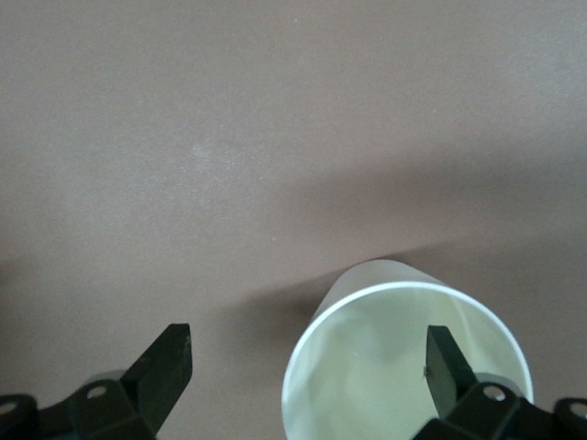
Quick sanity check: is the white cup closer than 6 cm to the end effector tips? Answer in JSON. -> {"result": true}
